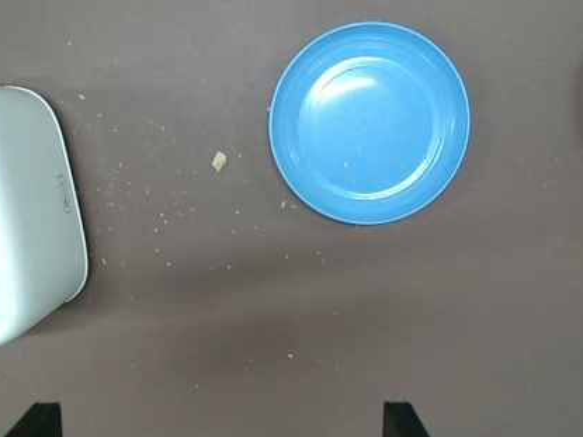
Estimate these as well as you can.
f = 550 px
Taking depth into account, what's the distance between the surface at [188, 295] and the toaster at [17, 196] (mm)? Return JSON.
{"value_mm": 218}
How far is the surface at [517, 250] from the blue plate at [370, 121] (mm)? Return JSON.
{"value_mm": 211}
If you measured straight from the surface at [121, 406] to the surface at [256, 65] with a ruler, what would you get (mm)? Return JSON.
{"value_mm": 404}
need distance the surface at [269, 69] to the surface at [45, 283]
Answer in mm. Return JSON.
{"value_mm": 297}
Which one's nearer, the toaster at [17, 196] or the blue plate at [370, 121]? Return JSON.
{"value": "toaster"}
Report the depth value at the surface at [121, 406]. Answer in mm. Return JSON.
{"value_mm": 605}
